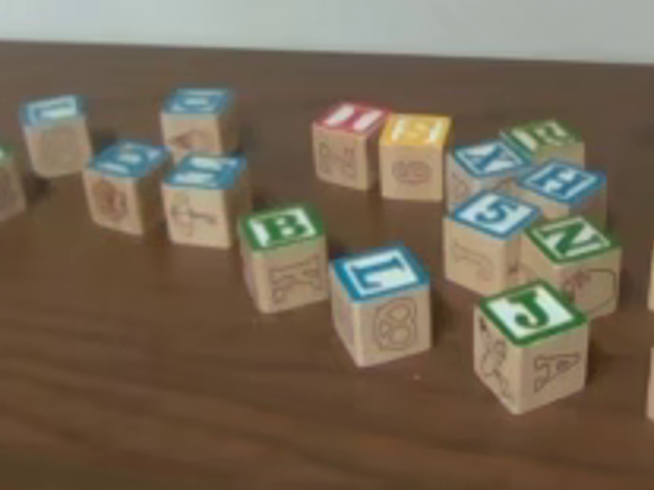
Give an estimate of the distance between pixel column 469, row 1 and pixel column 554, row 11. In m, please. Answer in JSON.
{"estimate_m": 0.051}
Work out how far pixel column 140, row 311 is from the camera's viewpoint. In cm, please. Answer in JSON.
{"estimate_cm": 42.8}
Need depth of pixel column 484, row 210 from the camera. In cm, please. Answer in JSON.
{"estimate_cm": 41.6}
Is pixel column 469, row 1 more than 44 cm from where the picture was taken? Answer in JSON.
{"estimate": true}
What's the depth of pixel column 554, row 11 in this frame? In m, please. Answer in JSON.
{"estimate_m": 0.592}
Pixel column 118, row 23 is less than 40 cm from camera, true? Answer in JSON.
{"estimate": false}
